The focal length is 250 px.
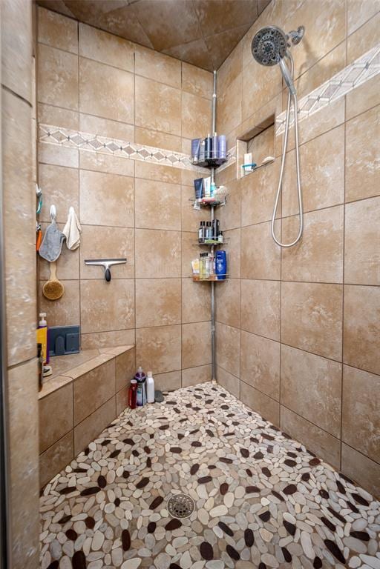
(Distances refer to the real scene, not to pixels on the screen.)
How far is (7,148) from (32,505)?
54cm

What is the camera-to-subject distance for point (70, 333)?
1.72m

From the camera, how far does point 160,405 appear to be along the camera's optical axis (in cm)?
185

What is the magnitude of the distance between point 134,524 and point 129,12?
9.19ft

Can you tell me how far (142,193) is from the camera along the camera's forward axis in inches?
75.7

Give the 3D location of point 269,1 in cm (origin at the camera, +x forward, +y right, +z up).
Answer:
(155, 49, 176)

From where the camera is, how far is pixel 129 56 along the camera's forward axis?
184 centimetres

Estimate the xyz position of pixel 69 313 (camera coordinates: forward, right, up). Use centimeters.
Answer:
(173, -84, -20)

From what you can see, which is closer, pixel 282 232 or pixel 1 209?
pixel 1 209

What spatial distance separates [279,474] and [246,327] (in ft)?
2.86

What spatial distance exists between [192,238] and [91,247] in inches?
31.8

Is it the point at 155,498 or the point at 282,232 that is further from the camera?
the point at 282,232

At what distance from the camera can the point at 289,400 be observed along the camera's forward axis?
149 cm

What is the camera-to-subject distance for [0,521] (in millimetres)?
330

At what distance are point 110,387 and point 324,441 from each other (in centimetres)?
128

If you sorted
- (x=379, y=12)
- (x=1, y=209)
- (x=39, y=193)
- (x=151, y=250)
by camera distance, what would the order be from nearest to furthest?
(x=1, y=209) → (x=379, y=12) → (x=39, y=193) → (x=151, y=250)

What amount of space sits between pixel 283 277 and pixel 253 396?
0.88 m

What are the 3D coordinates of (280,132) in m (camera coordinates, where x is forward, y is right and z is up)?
(1.52, 0.55, 0.92)

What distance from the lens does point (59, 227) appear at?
1.68 meters

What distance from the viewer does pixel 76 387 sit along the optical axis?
1380mm

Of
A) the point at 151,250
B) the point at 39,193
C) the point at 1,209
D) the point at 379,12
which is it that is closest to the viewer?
the point at 1,209

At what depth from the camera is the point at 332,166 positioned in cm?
123

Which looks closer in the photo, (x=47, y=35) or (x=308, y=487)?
(x=308, y=487)
